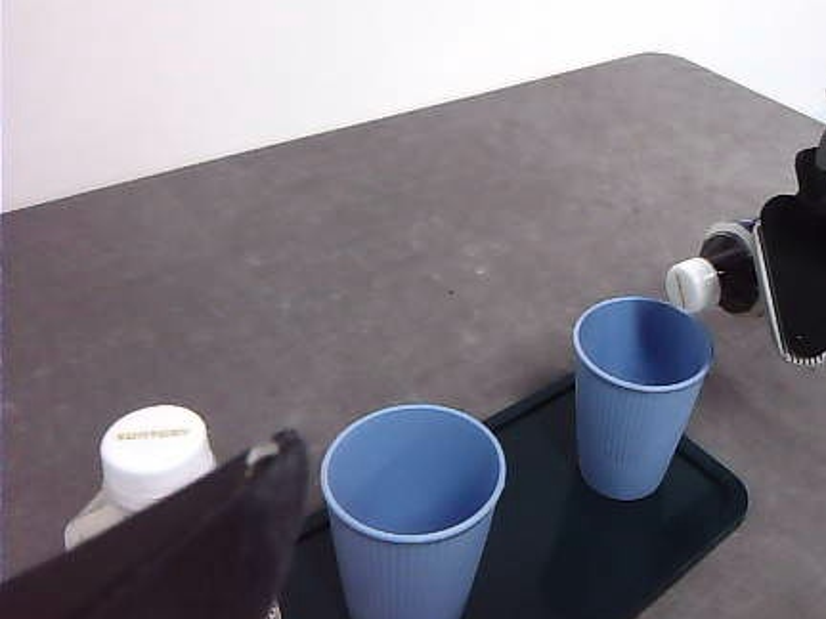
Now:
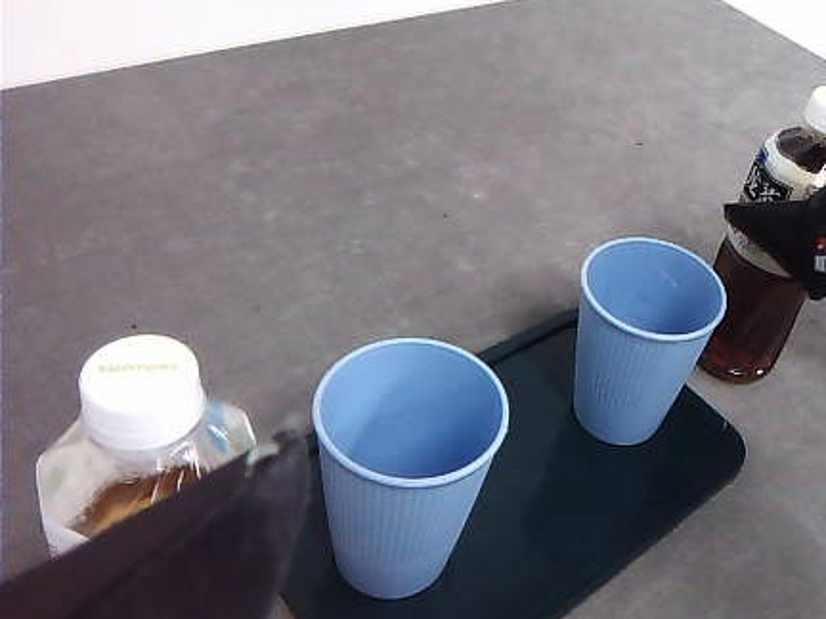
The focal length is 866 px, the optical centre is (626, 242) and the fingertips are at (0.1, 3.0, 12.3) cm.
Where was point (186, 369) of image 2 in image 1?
[195, 433]
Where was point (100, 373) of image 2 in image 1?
[118, 441]
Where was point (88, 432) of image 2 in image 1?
[110, 496]
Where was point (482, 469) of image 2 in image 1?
[484, 522]
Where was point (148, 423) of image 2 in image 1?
[162, 482]
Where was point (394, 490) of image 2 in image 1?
[401, 546]
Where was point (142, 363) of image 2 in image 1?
[155, 430]
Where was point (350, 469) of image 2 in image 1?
[359, 530]
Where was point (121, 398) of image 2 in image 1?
[137, 461]
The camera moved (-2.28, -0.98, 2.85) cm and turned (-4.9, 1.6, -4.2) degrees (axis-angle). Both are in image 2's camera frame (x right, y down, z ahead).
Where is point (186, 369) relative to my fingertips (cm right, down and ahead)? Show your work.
Match in image 1: (195, 433)
Lens distortion: small
Corrected for the turn = (195, 433) rotated by (4.9, -1.6, 4.2) degrees = (160, 326)
Disparity in y = 326 - 369 = -43 px
Pixels from centre = 326 - 242 = 84 px
Depth = (focal length * move down - pixels from centre * move ahead) / disparity = (866 * (-0.98) - 84 * 2.85) / (-43) = (-848.68 - 239.4) / (-43) = -1088.08 / (-43) = 25.3 cm
Right of the camera = (x - centre x) * depth / focal length = (186 - 626) * 25.3 / 866 = -12.9 cm
Down from the camera = (y - centre y) * depth / focal length = (369 - 242) * 25.3 / 866 = 3.7 cm
Offset = (right, down, depth) - fingertips = (-12.9, 3.7, 25.3) - (0.1, 3.0, 12.3) = (-13.0, 0.7, 13.0) cm
Would the fingertips close on that exact spot? no
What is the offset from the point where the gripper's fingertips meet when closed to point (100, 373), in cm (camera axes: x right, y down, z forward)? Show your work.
Match in image 1: (118, 441)
Lens distortion: small
Corrected for the turn = (118, 441) rotated by (4.9, -1.6, 4.2) degrees = (82, 329)
Disparity in y = 329 - 373 = -44 px
Pixels from centre = 329 - 242 = 87 px
Depth = (focal length * move down - pixels from centre * move ahead) / disparity = (866 * (-0.98) - 87 * 2.85) / (-44) = (-848.68 - 247.95) / (-44) = -1096.63 / (-44) = 24.9 cm
Right of the camera = (x - centre x) * depth / focal length = (100 - 626) * 24.9 / 866 = -15.1 cm
Down from the camera = (y - centre y) * depth / focal length = (373 - 242) * 24.9 / 866 = 3.8 cm
Offset = (right, down, depth) - fingertips = (-15.1, 3.8, 24.9) - (0.1, 3.0, 12.3) = (-15.2, 0.8, 12.6) cm
Would the fingertips close on that exact spot? no
